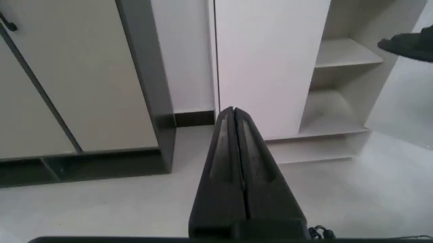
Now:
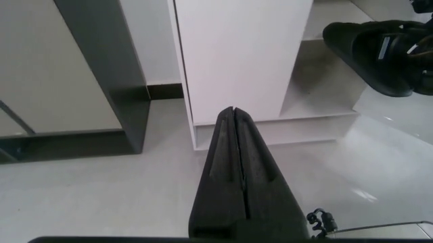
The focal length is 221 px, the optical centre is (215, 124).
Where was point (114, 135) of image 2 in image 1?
[148, 155]
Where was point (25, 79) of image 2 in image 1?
[87, 103]
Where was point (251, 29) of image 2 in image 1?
[274, 58]
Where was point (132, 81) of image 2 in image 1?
[166, 107]
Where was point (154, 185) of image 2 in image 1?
[185, 202]
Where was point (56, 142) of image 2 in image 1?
[94, 163]
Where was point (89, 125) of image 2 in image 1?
[130, 144]
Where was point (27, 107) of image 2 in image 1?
[82, 127]
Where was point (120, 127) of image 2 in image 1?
[157, 145]
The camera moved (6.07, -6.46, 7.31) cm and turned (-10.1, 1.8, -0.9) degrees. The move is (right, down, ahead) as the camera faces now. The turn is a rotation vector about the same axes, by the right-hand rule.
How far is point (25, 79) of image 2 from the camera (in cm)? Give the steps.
Match in image 1: (87, 103)
Lens distortion: small
Corrected for the turn = (87, 103) rotated by (10.1, -1.8, 0.9) degrees = (74, 60)
Disparity in x = 74 - 25 = 49 px
Pixels from centre = 74 - 215 = -141 px
Depth = (focal length · move right - pixels from centre · move ahead) / disparity = (221 · 6.07 - (-141) · 7.31) / 49 = (1341.47 - (-1030.71)) / 49 = 2372.18 / 49 = 48.4 cm
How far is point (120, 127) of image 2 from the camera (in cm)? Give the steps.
Match in image 1: (157, 145)
Lens distortion: small
Corrected for the turn = (157, 145) rotated by (10.1, -1.8, 0.9) degrees = (150, 105)
Disparity in x = 150 - 120 = 30 px
Pixels from centre = 150 - 215 = -65 px
Depth = (focal length · move right - pixels from centre · move ahead) / disparity = (221 · 6.07 - (-65) · 7.31) / 30 = (1341.47 - (-475.15)) / 30 = 1816.62 / 30 = 60.6 cm
